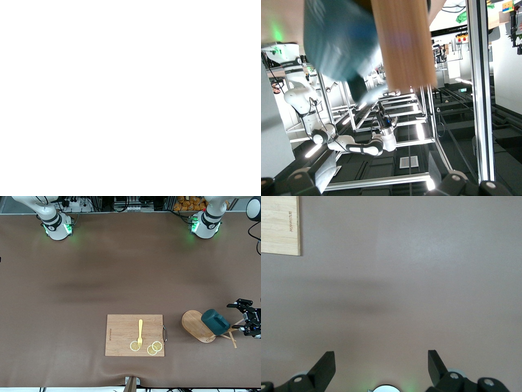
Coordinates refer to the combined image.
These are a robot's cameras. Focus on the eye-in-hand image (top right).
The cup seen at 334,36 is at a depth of 5 inches.
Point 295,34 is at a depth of 34 inches.
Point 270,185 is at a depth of 4 inches.
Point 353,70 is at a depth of 5 inches.
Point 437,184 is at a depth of 5 inches.
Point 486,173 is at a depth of 22 inches.
